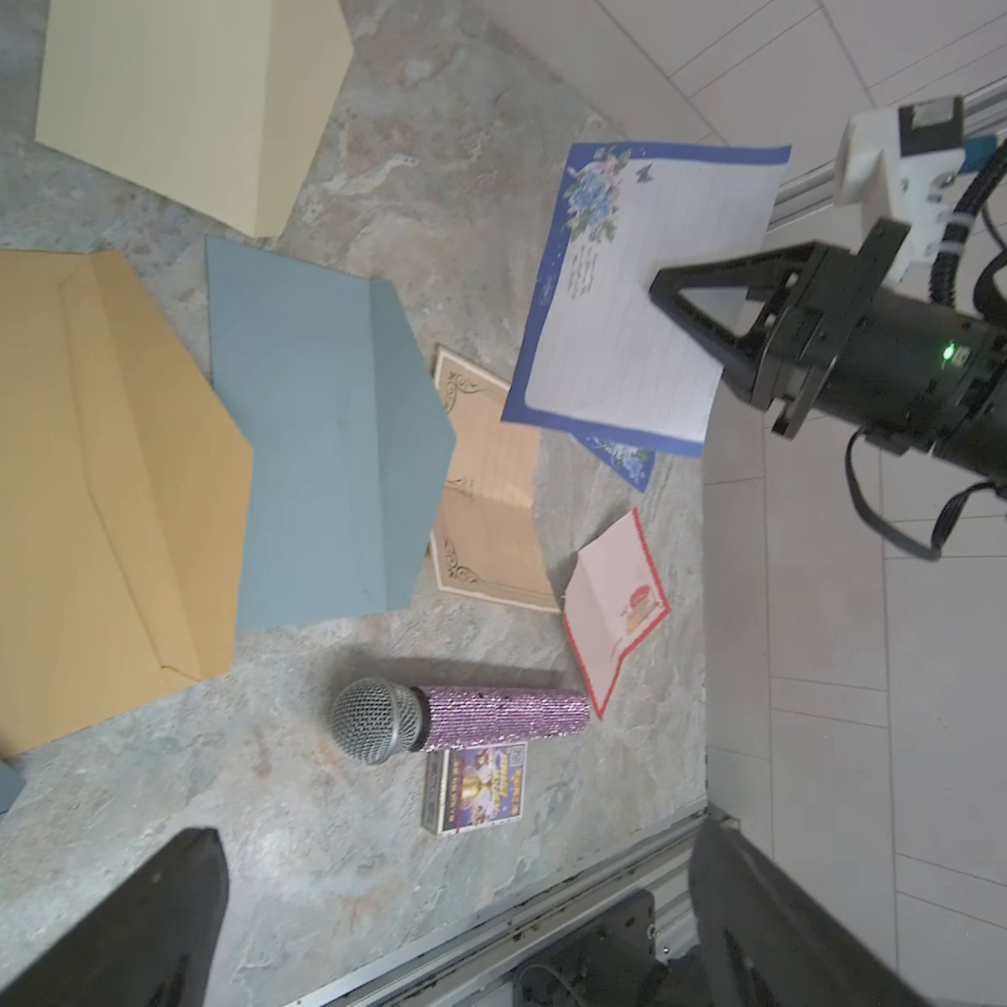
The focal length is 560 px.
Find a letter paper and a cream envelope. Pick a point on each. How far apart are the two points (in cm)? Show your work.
Letter paper: pixel (628, 331), depth ~ 31.4 cm
Cream envelope: pixel (194, 114), depth ~ 32.1 cm
Gap across the image ~ 27.3 cm
Depth gap = 32.1 - 31.4 = 0.7 cm
Straight-line distance = sqrt(gap across the image**2 + depth gap**2) = sqrt(27.3**2 + 0.7**2) = 27.3 cm
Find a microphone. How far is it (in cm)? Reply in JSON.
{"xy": [463, 718], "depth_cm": 38.6}
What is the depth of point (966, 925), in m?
0.553
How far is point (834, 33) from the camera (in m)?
0.493
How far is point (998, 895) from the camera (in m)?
0.537
